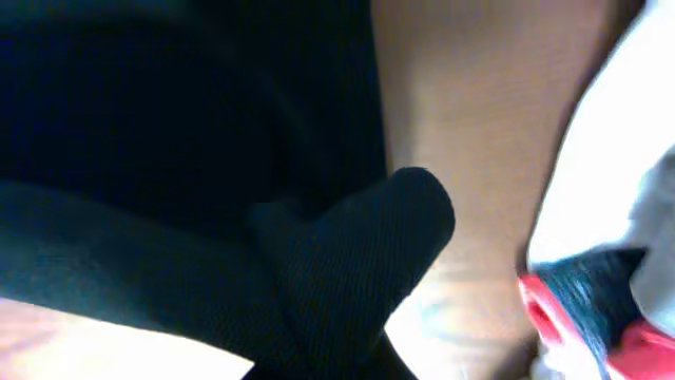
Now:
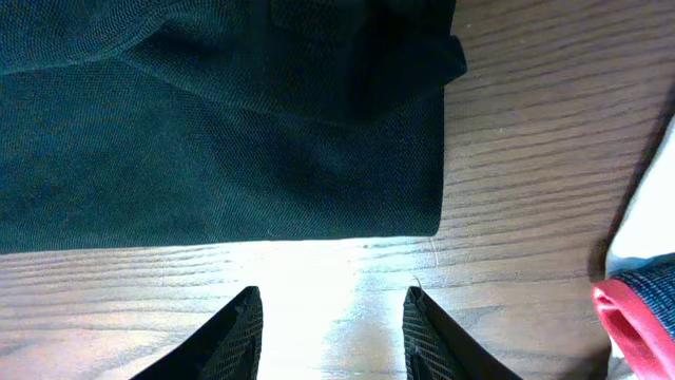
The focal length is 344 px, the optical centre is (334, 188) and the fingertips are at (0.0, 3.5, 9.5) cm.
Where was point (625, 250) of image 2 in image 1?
[539, 254]
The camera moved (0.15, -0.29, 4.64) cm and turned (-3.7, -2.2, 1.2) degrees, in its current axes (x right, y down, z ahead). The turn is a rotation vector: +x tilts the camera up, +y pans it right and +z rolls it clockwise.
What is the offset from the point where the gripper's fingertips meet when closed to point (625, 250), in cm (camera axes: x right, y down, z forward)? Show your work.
Same point in image 1: (539, 254)
Lens distortion: small
With the camera's turn undone = (539, 254) rotated by (3.7, 2.2, -1.2) degrees = (556, 228)
Disparity in x = 556 − 625 = -69 px
Pixels from centre = 556 − 334 = 222 px
Depth = (focal length × move right − pixels from centre × move ahead) / disparity = (344 × 0.15 − 222 × 4.64) / (-69) = (51.6 − 1030.08) / (-69) = -978.48 / (-69) = 14.2 cm
Right of the camera ≈ 12.2 cm
Down from the camera ≈ 2.6 cm
From the fingertips = (right, down, depth) − fingertips = (12.2, 2.6, 14.2) − (0.0, 3.5, 9.5) = (12.2, -0.9, 4.7) cm
If I closed now, would that point be between the fingertips? no
